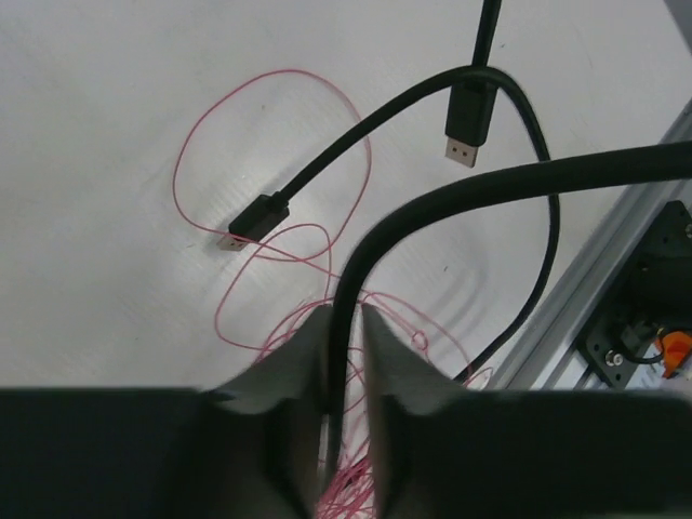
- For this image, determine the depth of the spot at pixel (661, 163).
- 80 millimeters.
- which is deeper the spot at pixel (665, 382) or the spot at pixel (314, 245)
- The spot at pixel (665, 382).
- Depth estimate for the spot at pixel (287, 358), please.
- 95 millimeters.
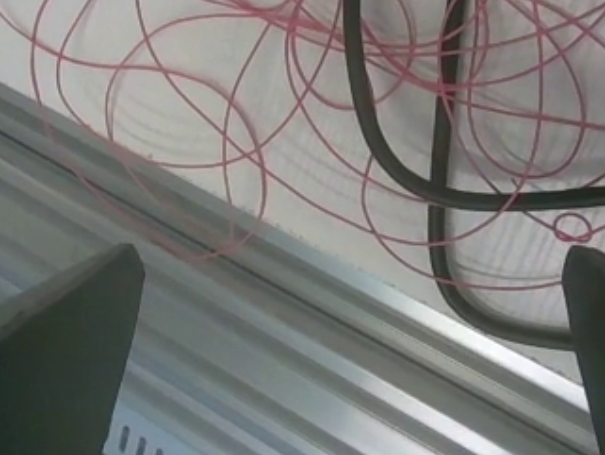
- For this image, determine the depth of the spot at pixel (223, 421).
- 358 millimeters.
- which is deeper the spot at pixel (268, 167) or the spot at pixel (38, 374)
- The spot at pixel (268, 167).
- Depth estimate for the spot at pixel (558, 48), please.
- 238 millimeters.
